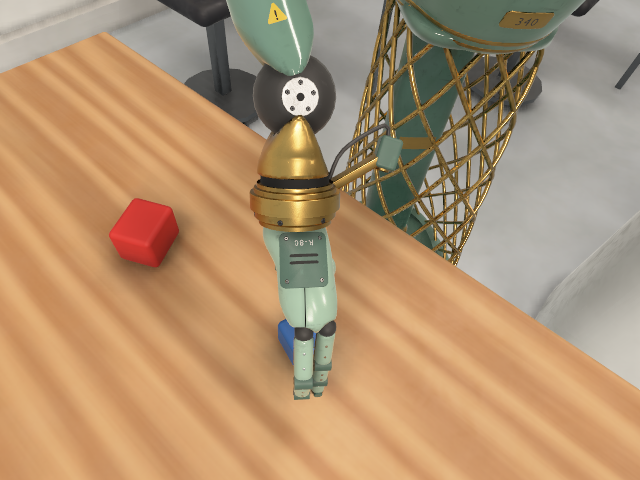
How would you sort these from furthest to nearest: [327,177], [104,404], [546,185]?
[546,185], [104,404], [327,177]

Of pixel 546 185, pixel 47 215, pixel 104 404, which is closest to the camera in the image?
pixel 104 404

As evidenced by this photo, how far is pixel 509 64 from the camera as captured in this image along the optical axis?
74.56 inches

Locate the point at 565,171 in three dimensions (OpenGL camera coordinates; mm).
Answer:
(989, 276, -1708)

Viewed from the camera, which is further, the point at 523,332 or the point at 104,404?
the point at 523,332

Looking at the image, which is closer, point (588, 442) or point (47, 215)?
point (588, 442)

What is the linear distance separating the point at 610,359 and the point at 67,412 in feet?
3.51

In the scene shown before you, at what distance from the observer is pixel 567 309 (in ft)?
3.51

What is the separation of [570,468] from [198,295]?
413 millimetres

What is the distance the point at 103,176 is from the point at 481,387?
1.749 ft

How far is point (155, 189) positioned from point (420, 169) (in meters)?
0.61

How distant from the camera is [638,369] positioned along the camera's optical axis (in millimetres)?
930

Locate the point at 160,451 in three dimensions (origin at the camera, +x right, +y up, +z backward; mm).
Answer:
(-145, -193, -386)

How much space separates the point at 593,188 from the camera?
1.66 meters

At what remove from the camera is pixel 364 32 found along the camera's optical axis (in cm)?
220.7

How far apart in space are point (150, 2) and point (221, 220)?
2.07 meters

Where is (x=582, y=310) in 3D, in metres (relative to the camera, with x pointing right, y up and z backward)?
(0.618, -0.166, -0.998)

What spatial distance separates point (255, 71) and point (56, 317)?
1.72 m

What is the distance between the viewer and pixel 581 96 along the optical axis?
202.1 centimetres

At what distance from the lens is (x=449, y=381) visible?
44.4 cm

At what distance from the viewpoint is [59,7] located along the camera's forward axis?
185.6 cm

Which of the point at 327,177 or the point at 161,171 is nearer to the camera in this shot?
the point at 327,177

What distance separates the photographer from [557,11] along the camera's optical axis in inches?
19.57
